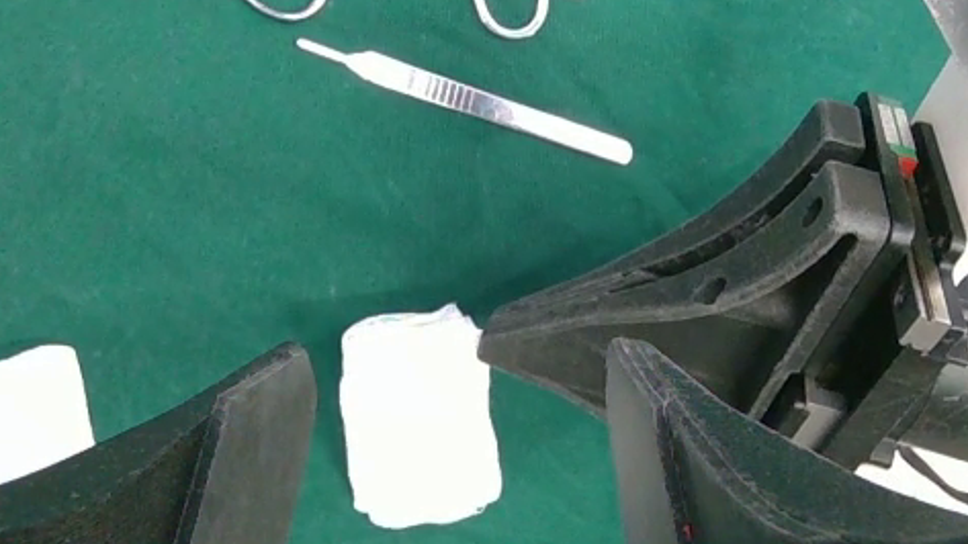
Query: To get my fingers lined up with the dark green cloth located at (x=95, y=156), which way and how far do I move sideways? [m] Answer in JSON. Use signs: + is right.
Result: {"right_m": -0.103}
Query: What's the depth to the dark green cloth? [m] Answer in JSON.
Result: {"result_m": 0.220}
